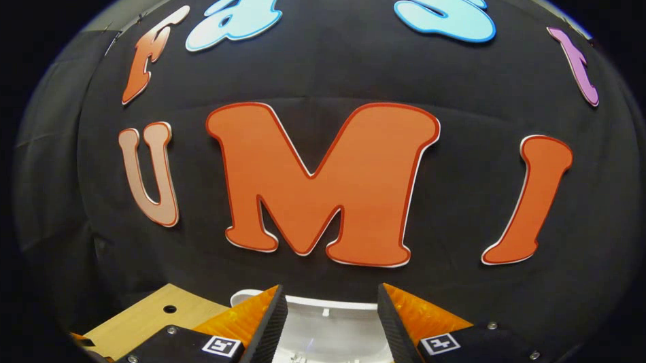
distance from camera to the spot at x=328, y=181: 30.2 centimetres.
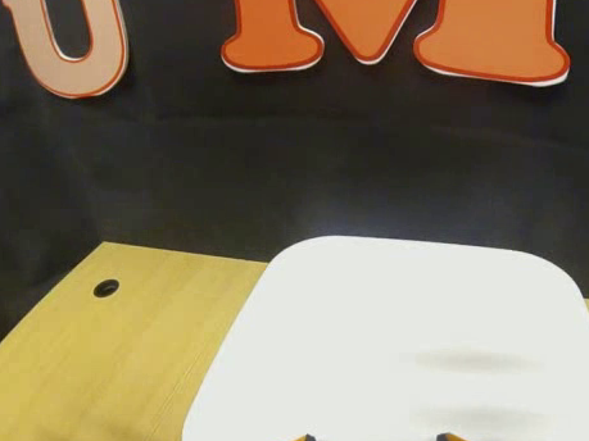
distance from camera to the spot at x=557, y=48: 28.1 centimetres.
